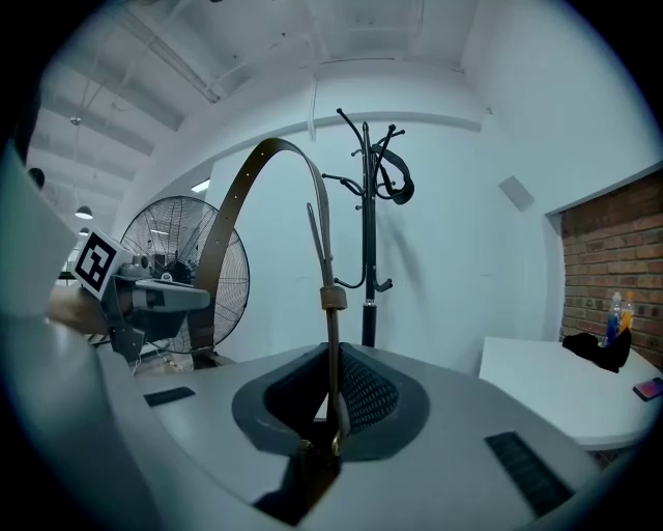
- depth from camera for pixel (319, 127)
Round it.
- From where the picture was taken, pixel (319, 127) is about 91 cm away.
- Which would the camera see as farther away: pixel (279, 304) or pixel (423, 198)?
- Of pixel (279, 304) and pixel (423, 198), the one sitting further away is pixel (279, 304).
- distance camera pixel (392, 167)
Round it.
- The distance from the camera to pixel (392, 167) comes out to 79 cm.
